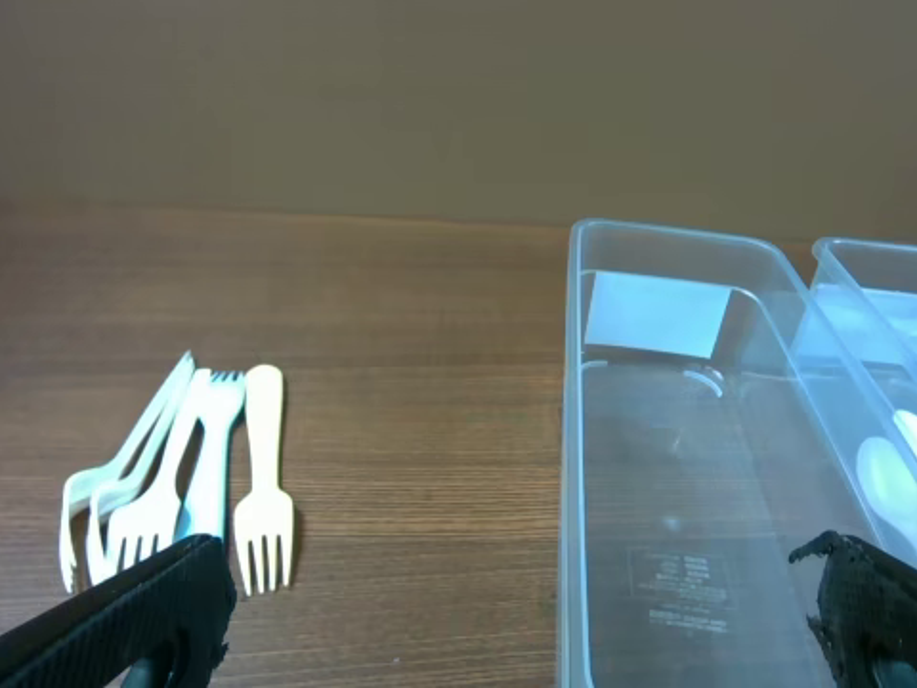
Q: how far ahead along the gripper direction is the white spoon @ (898, 503)
[A] 41 centimeters [B] 10 centimeters [C] 25 centimeters [D] 16 centimeters
A: [D]
Q: How should I move, left or right, to get my gripper in line with the white spoon @ (898, 503)?
[A] right [B] left
A: [A]
